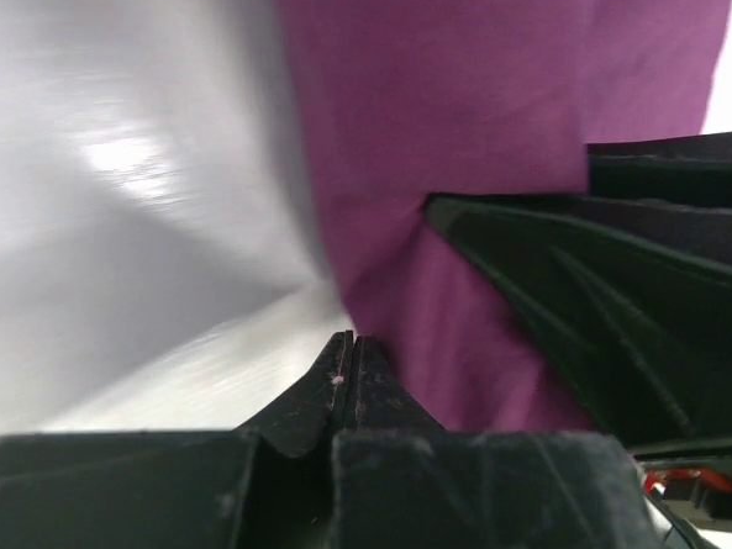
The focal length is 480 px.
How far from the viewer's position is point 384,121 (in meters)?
0.128

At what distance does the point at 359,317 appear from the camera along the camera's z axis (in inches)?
6.17

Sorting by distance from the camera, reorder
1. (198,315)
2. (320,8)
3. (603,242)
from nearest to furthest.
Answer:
(603,242) < (320,8) < (198,315)

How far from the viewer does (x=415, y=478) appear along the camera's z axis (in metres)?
0.032

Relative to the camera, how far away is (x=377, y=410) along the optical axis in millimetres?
87

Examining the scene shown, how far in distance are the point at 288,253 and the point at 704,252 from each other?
11.4cm

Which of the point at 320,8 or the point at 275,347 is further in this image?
the point at 275,347

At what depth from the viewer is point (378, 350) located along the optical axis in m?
0.127

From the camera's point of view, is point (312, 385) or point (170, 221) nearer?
point (312, 385)

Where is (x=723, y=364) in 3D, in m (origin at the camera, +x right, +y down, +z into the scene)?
(0.067, 0.017, 0.088)

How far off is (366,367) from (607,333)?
5.4cm

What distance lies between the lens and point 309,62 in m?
0.125

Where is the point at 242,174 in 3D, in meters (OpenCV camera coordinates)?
(-0.035, -0.028, 0.136)

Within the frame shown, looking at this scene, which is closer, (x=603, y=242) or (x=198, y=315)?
(x=603, y=242)

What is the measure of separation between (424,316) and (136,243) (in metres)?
0.081

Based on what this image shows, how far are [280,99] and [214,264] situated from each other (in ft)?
0.166

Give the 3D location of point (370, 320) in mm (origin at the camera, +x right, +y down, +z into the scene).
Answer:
(2, 15, 154)

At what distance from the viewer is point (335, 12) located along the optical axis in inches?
4.60

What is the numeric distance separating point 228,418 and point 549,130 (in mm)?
136

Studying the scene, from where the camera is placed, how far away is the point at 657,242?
8.9cm

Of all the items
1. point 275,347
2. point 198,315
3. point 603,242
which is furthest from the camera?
point 275,347

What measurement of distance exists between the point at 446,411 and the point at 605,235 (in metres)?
0.084

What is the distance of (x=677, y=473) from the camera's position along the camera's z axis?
10.5 cm
